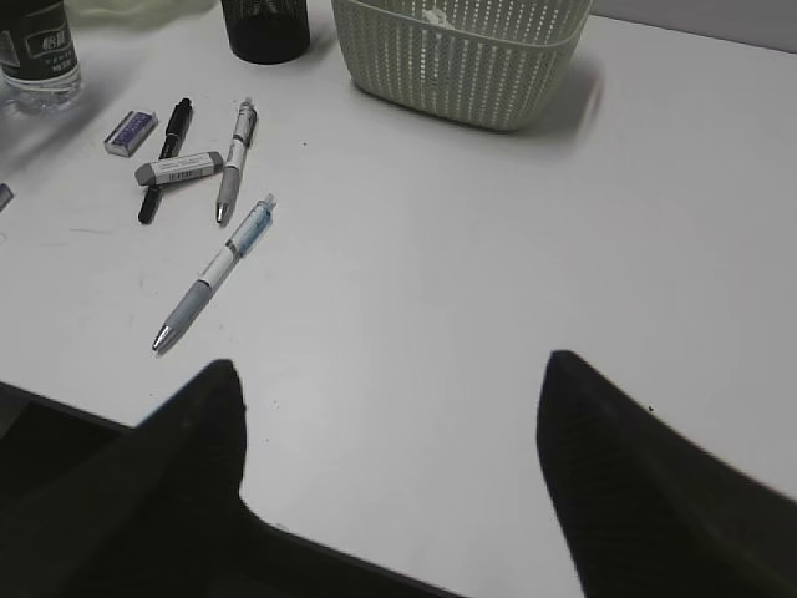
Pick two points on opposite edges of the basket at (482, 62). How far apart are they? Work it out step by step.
Physical size ≈ 18.3 cm
Edge pixels: (346, 65), (565, 65)
Size in pixels = 565 - 346 = 219 px
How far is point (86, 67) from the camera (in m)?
0.559
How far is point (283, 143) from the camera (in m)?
0.503
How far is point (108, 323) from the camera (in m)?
0.390
